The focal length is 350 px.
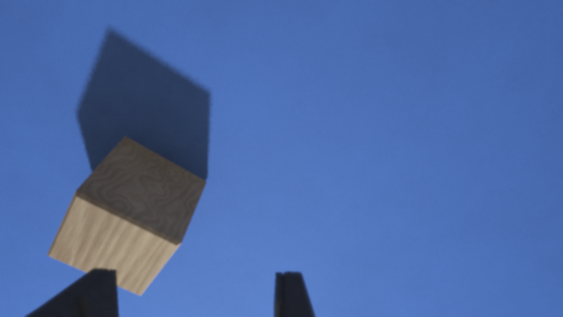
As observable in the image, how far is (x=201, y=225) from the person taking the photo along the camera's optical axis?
196 mm

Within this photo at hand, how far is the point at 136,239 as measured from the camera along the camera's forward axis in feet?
0.463

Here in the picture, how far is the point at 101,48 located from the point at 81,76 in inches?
0.68

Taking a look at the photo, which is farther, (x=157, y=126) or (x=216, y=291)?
(x=216, y=291)

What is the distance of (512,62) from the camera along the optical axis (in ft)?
0.448

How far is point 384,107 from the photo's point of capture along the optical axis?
0.151 metres

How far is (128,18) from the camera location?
0.450 feet

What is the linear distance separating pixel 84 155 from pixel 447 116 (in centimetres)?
17.3

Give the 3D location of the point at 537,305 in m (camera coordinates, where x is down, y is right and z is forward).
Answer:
(0.090, 0.158, 0.214)

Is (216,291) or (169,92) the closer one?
(169,92)

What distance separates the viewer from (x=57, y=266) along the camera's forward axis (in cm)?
22.5

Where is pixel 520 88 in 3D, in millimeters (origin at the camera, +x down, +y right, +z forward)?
(-29, 97, 142)

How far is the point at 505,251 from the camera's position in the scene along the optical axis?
0.628 feet

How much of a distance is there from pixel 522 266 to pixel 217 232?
0.569ft

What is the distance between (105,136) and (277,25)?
0.323 ft

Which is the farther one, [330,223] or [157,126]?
[330,223]

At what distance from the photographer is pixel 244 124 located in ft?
0.524
